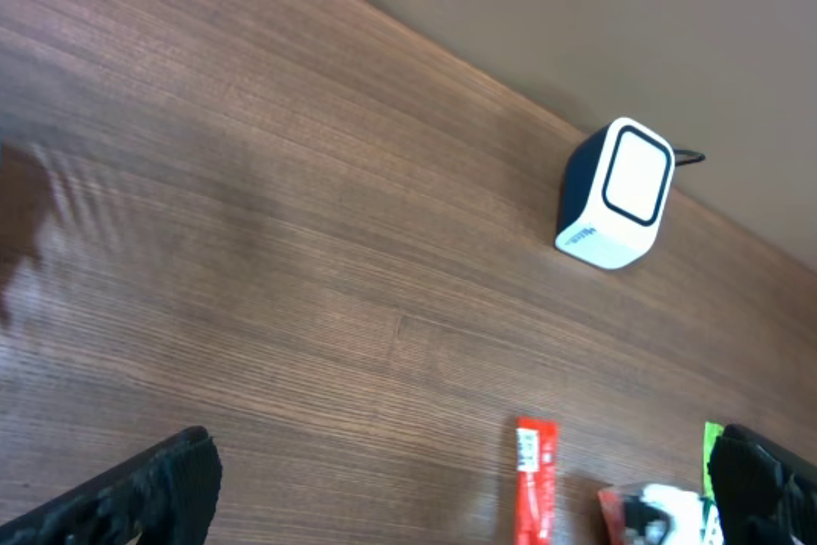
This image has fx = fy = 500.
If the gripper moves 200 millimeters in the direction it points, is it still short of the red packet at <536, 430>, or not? Yes
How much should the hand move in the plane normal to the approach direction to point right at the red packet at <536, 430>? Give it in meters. 0.059 meters right, then 0.232 meters down
